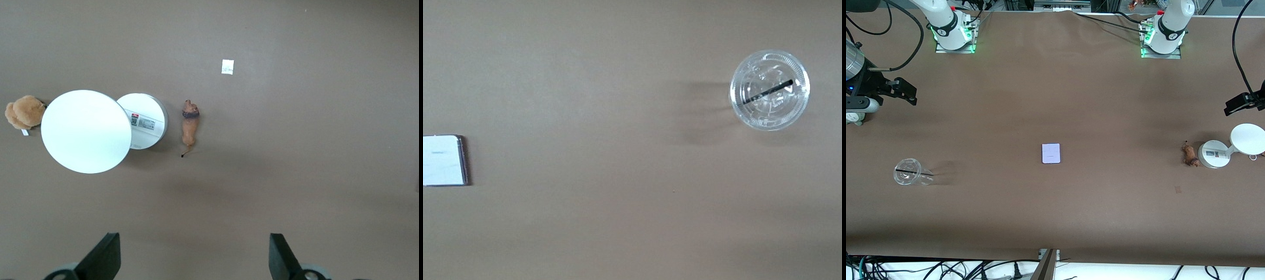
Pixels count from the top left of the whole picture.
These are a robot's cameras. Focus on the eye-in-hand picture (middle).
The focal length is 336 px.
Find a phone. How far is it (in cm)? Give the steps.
Location: (441, 160)
Opposite edges: (439, 136), (444, 186)
Span in pixels = sqrt((444 - 439)**2 + (186 - 136)**2) = 50 px
Physical span ~ 8.5 cm
Depth = focal length * physical span / span in pixels = 336 * 8.5 / 50 = 57.1 cm
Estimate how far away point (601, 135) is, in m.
0.567
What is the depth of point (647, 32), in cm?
54.0
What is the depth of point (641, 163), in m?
0.572
